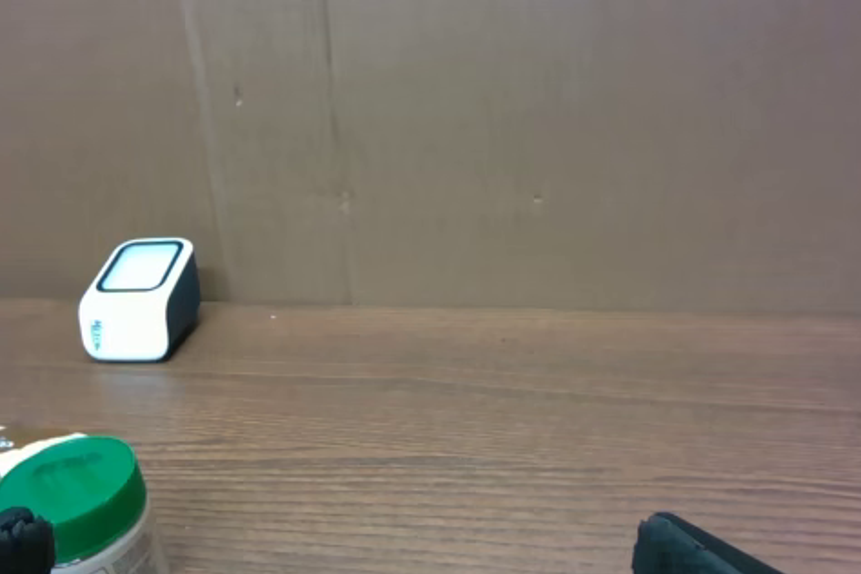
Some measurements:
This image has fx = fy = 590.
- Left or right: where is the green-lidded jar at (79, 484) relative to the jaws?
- Left
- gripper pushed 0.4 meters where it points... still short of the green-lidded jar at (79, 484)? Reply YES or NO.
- NO
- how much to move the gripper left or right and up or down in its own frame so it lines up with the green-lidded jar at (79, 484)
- 0.130 meters to the left / 0.111 meters down
